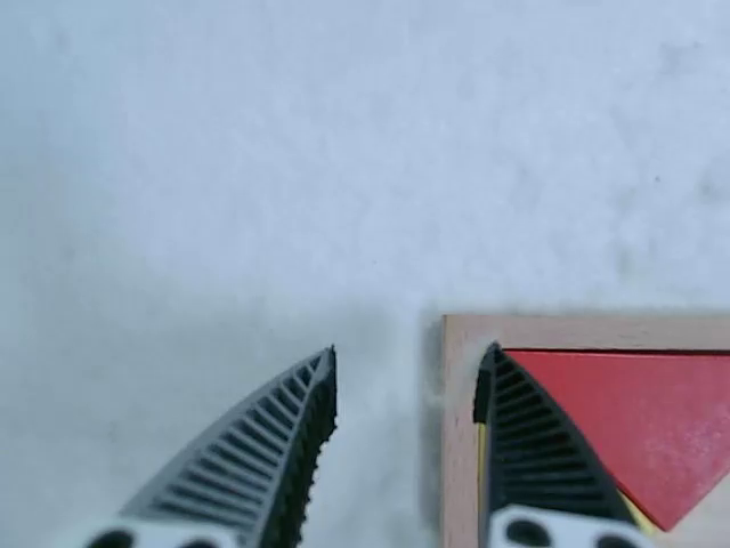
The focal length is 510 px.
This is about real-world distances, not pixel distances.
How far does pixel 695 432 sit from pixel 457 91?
0.118 meters

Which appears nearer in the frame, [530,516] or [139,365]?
[530,516]

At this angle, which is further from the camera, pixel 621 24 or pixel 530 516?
pixel 621 24

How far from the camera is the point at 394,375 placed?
0.503ft

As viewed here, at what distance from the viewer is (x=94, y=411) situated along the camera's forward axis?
0.155 m

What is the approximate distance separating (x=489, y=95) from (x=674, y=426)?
0.356 feet

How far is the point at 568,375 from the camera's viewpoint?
0.470 ft

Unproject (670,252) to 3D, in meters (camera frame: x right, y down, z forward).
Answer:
(0.091, -0.006, 0.154)

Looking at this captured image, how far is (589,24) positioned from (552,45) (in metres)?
0.013

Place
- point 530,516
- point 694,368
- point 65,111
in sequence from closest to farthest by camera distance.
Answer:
point 530,516 → point 694,368 → point 65,111

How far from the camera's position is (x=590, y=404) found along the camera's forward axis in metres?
0.142

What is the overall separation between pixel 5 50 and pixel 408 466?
0.599ft

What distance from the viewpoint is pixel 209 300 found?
6.17 inches

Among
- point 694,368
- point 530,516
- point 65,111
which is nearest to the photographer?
point 530,516

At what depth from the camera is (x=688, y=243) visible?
154 millimetres

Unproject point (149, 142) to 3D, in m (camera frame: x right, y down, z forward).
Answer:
(-0.067, -0.041, 0.161)

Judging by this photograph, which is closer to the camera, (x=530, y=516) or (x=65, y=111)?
(x=530, y=516)

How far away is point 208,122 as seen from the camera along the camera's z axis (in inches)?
6.35

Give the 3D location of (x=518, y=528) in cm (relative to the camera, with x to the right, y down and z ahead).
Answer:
(2.3, 3.9, 7.9)

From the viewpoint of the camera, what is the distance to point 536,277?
15.4cm

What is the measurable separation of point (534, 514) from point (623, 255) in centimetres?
9.9

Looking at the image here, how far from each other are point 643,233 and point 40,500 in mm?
197

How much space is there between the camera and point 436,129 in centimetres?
15.9
